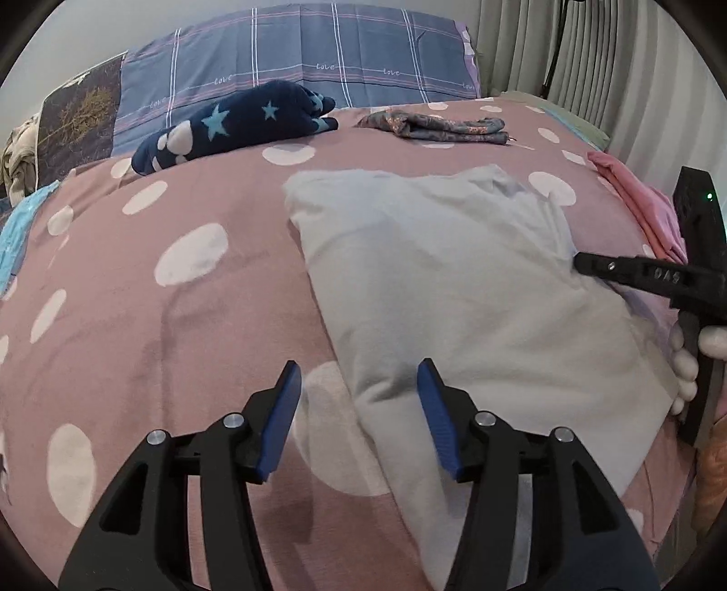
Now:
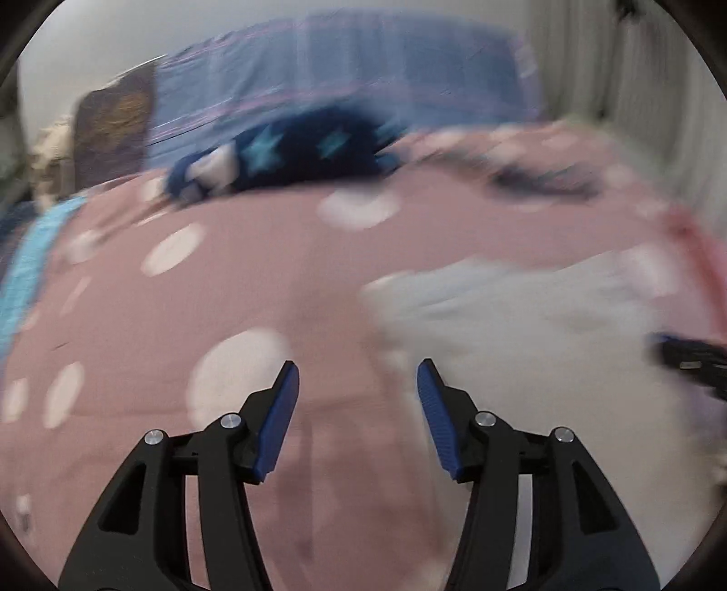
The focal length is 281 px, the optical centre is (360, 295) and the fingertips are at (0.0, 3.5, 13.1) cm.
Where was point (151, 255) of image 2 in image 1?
[126, 204]
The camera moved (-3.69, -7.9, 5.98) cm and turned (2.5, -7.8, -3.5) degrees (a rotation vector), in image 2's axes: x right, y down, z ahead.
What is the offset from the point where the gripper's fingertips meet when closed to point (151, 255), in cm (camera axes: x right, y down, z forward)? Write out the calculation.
Same point in image 1: (126, 204)
Lens distortion: too large to triangulate
Depth by eye ≈ 23.8 cm
Right of the camera ≈ -22.7 cm
Down from the camera ≈ -4.4 cm
Offset = (right, down, depth) − fingertips = (-22.7, -4.4, 23.8) − (0.0, 3.5, 13.1) = (-22.7, -7.9, 10.7) cm
Would closing now pinch that exact spot? no
